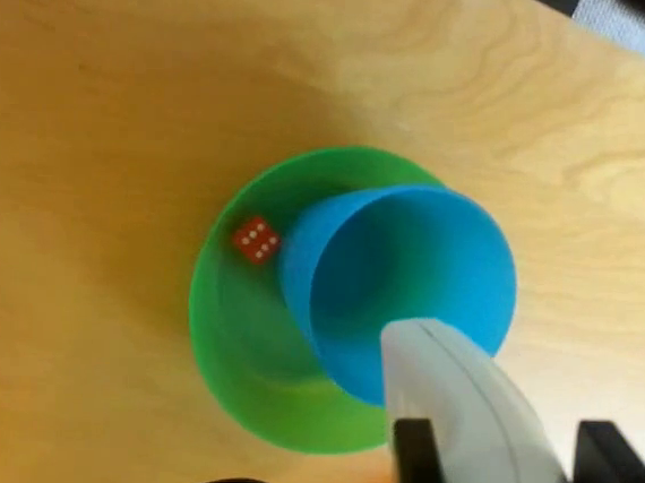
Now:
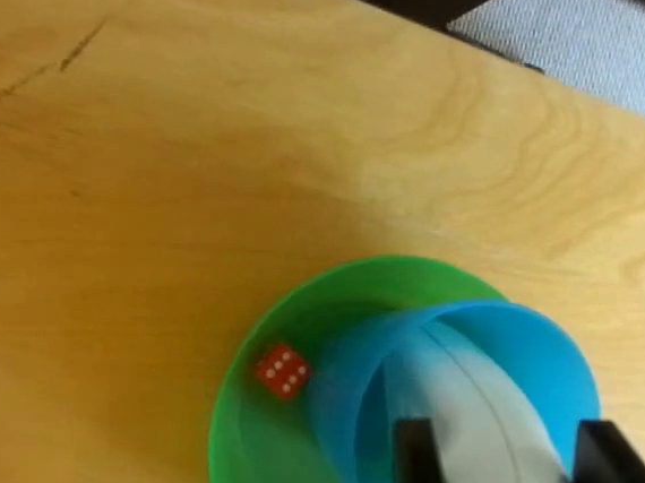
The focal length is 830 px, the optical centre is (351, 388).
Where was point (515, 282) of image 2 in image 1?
[468, 177]
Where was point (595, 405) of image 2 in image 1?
[511, 288]
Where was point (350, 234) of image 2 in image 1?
[324, 123]
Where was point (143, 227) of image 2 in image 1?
[141, 102]
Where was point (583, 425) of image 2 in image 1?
on the gripper
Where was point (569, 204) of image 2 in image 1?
[522, 110]
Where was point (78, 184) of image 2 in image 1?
[86, 59]
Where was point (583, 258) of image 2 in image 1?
[530, 160]
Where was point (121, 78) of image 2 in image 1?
out of view
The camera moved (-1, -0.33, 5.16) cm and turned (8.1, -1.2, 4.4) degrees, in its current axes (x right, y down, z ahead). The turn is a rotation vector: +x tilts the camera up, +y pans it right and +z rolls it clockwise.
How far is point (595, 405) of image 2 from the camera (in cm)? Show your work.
In image 1: (511, 288)
Lens distortion: small
With the camera's turn undone = (511, 288) rotated by (-8.1, 1.2, -4.4) degrees = (524, 393)
Parallax in x = 524 − 595 = -71 px
Pixels from centre = 524 − 351 = 173 px
Depth = (focal length × move right − pixels from centre × move ahead) / parallax = (830 × (-1) − 173 × 5.16) / (-71) = (-830 − 892.68) / (-71) = -1722.68 / (-71) = 24.3 cm
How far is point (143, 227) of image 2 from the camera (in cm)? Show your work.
In image 1: (141, 102)
Lens distortion: small
With the camera's turn undone = (141, 102) rotated by (-8.1, 1.2, -4.4) degrees = (151, 244)
Parallax in y = 244 − 227 = 17 px
Pixels from centre = 244 − 388 = -144 px
Depth = (focal length × move down − pixels from centre × move ahead) / parallax = (830 × (-0.33) − (-144) × 5.16) / 17 = (-273.9 − (-743.04)) / 17 = 469.14 / 17 = 27.6 cm
